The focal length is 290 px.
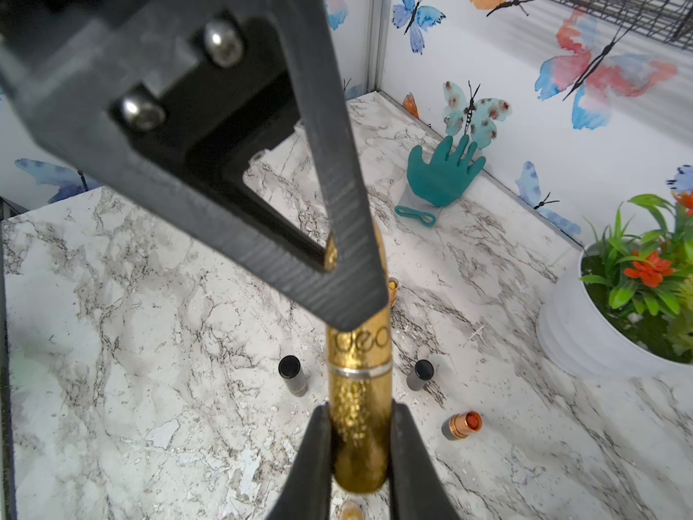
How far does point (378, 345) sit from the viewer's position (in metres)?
0.077

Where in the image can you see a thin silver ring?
[359, 372]

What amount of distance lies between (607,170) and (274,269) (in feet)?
1.740

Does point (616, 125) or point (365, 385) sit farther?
point (616, 125)

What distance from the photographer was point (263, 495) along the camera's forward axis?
0.896 ft

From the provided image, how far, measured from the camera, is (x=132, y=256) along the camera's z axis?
16.14 inches

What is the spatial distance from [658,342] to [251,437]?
407 millimetres

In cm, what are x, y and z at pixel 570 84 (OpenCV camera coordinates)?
(31.5, -22.9, 39.8)

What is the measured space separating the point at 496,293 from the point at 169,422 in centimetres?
41.4

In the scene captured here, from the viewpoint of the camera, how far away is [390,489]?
0.252ft

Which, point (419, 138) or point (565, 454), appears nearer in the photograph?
point (565, 454)

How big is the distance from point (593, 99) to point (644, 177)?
0.119 m

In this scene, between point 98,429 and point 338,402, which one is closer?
point 338,402

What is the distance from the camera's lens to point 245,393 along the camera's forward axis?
12.57 inches

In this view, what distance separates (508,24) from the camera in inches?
17.00

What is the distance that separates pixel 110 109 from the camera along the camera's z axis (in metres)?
0.050

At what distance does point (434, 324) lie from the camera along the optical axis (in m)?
0.368

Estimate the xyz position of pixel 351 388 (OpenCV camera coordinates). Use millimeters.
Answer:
(1, 32, 78)
